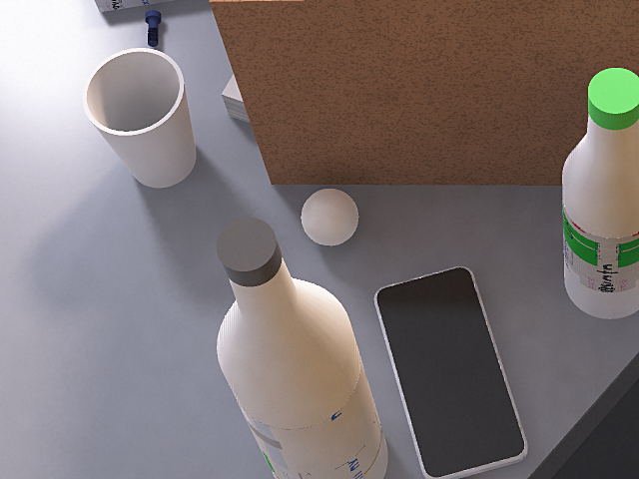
Looking through the camera, the bottle at <295, 365> is about 85.0 centimetres away.
The straight-line distance between the bottle at <295, 365> and the spot at <92, 189> is 37.1 centimetres.
In camera coordinates, the bolt at <153, 26> has a depth of 122.2 centimetres.
distance from the ball at <329, 217> to the bolt at <153, 26> is roughly 23.9 centimetres
